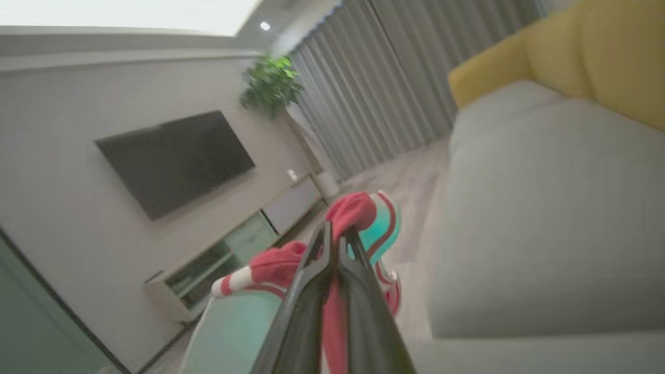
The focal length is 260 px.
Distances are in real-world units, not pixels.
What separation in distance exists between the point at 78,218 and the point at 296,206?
1.756 meters

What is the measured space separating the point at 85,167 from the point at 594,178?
2.723 m

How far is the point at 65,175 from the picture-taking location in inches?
67.90

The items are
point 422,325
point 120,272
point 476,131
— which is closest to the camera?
point 422,325

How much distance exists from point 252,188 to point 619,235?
2.831 metres

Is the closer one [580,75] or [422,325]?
[422,325]

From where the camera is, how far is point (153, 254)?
1.993m

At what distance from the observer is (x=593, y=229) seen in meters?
0.418

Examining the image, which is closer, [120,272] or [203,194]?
[120,272]

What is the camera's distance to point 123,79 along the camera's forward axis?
2.179 m

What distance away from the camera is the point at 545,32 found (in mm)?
1356

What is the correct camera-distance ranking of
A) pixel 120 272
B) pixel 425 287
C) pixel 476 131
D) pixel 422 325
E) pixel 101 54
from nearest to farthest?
1. pixel 422 325
2. pixel 425 287
3. pixel 476 131
4. pixel 120 272
5. pixel 101 54

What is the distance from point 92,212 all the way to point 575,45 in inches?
115.71

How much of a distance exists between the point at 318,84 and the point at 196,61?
1.583m

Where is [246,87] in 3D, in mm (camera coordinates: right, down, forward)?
(-1093, -1526, 3222)

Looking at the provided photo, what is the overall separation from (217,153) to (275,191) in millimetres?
770

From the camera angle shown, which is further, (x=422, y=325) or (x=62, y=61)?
(x=62, y=61)

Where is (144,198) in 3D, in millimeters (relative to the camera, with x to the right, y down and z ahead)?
(-1499, -73, 2006)

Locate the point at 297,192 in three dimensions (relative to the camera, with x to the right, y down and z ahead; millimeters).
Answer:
(-390, -166, 2864)

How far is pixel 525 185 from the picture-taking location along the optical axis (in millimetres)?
633

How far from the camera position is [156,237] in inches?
80.40

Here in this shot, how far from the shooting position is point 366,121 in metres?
3.618

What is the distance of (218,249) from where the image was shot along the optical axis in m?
2.150
